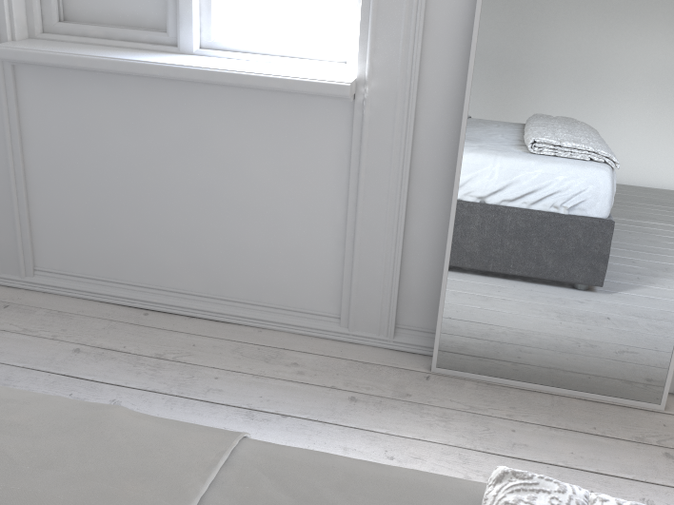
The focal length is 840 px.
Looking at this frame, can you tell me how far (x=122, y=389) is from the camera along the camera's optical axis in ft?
7.66

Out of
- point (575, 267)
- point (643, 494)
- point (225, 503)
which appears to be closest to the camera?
point (225, 503)

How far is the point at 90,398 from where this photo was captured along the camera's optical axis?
2286mm

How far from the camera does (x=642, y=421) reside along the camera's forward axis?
232 cm

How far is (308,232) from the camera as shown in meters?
2.59

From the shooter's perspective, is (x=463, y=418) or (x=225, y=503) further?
(x=463, y=418)

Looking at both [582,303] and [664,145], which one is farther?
[582,303]

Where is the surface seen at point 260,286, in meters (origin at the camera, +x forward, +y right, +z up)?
(2.70, -0.24, -0.11)

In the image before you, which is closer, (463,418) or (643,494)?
(643,494)

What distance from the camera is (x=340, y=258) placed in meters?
2.59

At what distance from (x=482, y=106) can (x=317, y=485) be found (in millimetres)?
1365

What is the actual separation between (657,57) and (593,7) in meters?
0.20

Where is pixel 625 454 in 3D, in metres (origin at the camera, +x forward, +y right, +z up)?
(2.18, 0.75, -0.53)

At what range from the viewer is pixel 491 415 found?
2.31 m

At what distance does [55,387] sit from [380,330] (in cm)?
97

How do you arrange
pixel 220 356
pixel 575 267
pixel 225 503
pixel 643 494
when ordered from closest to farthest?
pixel 225 503
pixel 643 494
pixel 575 267
pixel 220 356

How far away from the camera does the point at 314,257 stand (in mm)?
2612

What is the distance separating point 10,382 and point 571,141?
166 cm

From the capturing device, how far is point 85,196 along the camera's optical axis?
8.95ft

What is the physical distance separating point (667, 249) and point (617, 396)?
1.49 feet

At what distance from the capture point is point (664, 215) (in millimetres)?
2226

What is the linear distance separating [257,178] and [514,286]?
828 mm

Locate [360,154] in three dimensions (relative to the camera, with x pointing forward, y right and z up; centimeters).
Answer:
(244, 7, 28)
